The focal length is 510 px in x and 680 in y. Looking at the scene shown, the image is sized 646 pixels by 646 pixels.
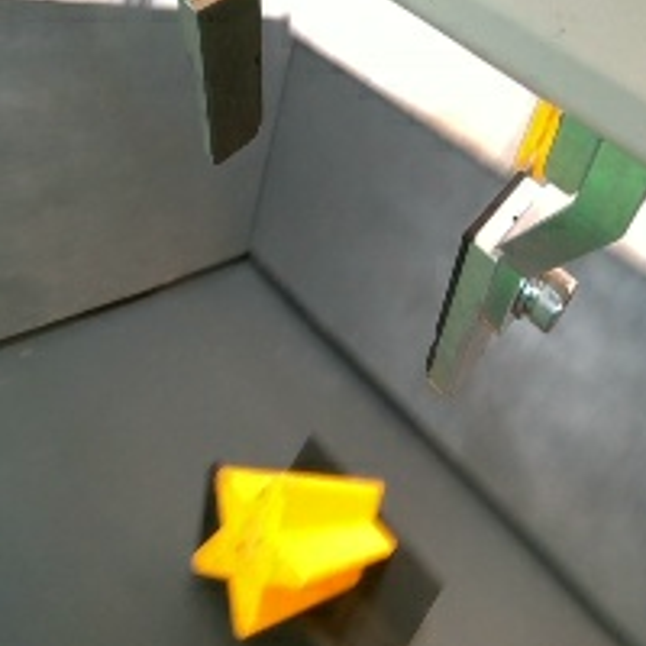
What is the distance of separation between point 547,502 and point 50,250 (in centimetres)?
44.1

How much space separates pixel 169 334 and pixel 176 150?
14.8 cm

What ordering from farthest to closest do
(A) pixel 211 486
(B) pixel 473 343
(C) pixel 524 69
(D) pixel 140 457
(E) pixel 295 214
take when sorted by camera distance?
(E) pixel 295 214, (D) pixel 140 457, (A) pixel 211 486, (B) pixel 473 343, (C) pixel 524 69

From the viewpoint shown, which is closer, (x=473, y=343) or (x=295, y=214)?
(x=473, y=343)

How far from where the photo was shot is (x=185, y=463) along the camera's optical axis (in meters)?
0.372

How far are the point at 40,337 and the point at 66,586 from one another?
18.0 centimetres

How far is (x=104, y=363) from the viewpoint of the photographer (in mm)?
411

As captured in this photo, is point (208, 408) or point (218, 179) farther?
point (218, 179)

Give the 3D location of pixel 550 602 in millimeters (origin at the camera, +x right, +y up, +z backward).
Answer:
(174, -160, -390)

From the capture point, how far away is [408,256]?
0.511 meters

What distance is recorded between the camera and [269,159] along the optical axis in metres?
0.591

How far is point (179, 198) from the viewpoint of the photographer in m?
0.505

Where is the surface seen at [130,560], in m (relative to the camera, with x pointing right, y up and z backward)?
(-0.122, -0.113, -0.312)

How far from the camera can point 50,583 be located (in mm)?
289

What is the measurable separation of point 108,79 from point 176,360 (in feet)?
0.682

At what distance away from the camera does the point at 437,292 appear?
19.39 inches

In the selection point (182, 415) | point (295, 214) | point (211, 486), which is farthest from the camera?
point (295, 214)

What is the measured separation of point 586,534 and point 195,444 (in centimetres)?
31.3

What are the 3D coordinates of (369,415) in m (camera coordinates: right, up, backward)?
(0.043, -0.064, -0.467)

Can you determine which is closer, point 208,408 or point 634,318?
point 208,408

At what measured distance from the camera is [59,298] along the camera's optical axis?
1.366ft

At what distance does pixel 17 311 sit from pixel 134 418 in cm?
11.7

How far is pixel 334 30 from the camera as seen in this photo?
0.706 meters
